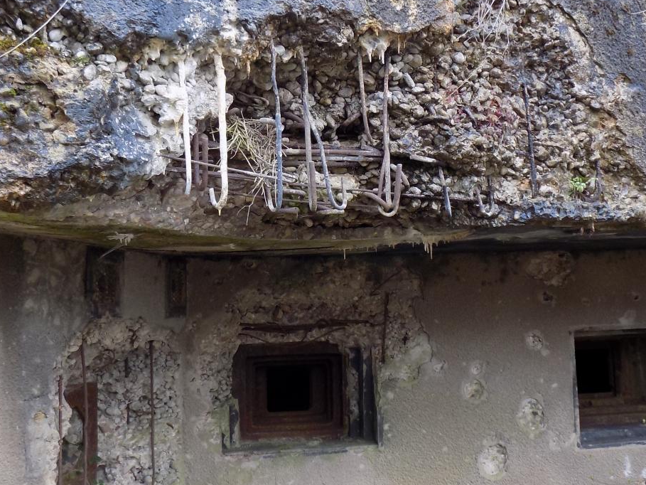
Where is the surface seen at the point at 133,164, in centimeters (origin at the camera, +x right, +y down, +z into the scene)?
(-54, -23, 216)

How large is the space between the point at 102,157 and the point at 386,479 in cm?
238

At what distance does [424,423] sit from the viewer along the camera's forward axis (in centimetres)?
382

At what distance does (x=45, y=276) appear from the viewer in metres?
2.90

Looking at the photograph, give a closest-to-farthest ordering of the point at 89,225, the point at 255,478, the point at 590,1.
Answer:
the point at 89,225 < the point at 590,1 < the point at 255,478

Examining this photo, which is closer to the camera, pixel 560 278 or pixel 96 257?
pixel 96 257

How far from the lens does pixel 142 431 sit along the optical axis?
3648 mm

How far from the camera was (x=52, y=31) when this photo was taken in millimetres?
2102

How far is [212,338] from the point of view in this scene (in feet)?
12.7

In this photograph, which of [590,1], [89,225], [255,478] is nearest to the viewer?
[89,225]

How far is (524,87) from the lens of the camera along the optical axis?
2.77 metres

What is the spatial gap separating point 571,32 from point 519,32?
22 cm

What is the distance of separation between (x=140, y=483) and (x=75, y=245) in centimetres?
124

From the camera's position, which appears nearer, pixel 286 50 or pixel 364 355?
pixel 286 50

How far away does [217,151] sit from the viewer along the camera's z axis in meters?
2.45

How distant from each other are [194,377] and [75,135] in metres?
1.98

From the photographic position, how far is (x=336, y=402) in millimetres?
4147

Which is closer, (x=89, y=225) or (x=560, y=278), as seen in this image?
(x=89, y=225)

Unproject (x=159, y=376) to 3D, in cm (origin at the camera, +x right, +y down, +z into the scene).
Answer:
(-79, 65, 372)

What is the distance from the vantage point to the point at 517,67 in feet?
9.08

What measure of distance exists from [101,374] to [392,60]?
2.02 metres

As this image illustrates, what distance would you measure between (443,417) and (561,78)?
6.12ft

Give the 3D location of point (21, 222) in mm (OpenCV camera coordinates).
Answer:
(-952, -66, 2421)
